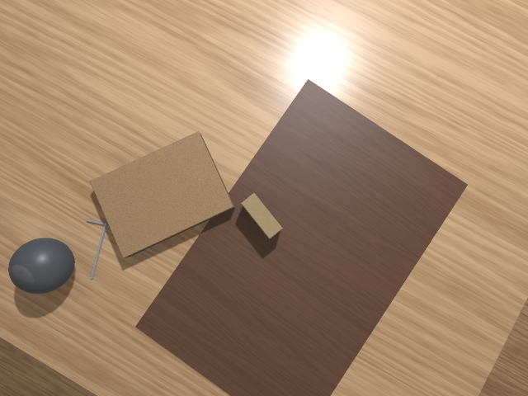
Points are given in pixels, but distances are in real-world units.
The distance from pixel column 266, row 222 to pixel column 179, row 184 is 4.7 inches.
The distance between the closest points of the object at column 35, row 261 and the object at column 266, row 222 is 8.6 inches.
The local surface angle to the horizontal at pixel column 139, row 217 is 0°.
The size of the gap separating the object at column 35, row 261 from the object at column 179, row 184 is 2.1 inches.
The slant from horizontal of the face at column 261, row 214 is 0°.
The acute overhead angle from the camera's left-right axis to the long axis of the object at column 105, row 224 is 77°.
